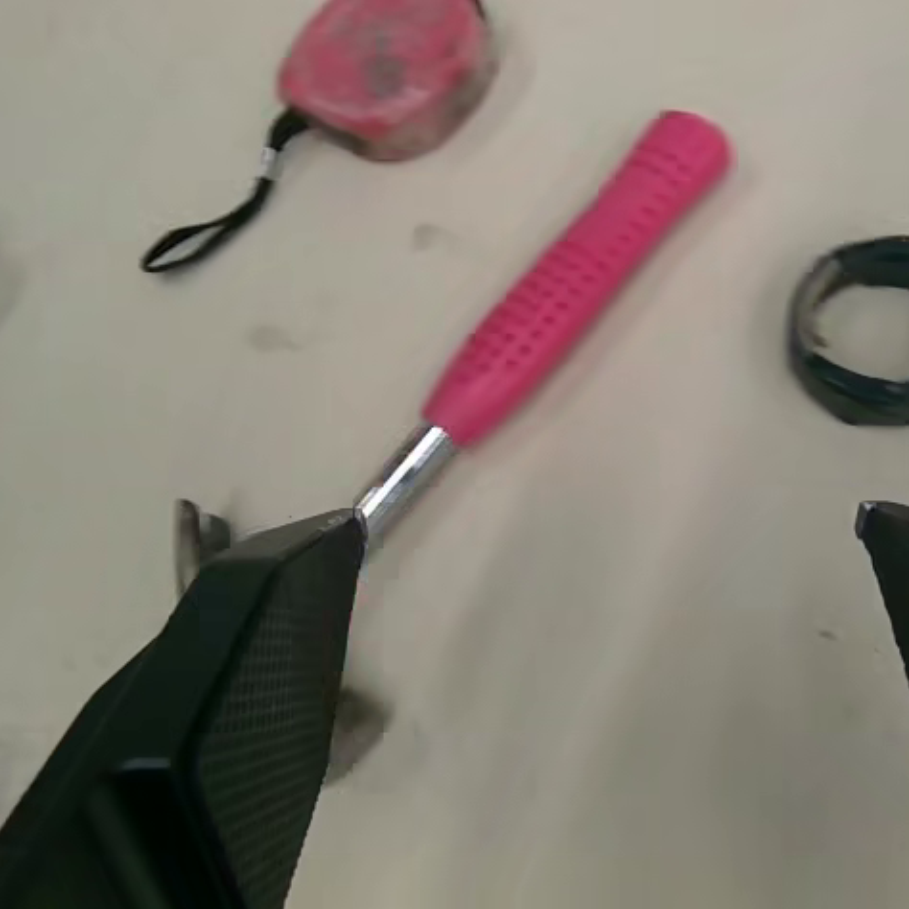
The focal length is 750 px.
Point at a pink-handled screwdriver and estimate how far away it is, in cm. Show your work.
Location: (679, 158)
Edge pixels: (502, 301), (564, 355)
Size in the image = sqrt((564 - 502)^2 + (355 - 301)^2) = 82 px
Actual size ≈ 2.0 cm
Depth = focal length * actual size / size in the image = 750 * 2.0 / 82 = 18.3 cm
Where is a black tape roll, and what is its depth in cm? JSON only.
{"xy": [906, 263], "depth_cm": 16.6}
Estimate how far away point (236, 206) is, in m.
0.23
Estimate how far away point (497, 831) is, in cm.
15.2
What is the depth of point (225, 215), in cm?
22.8
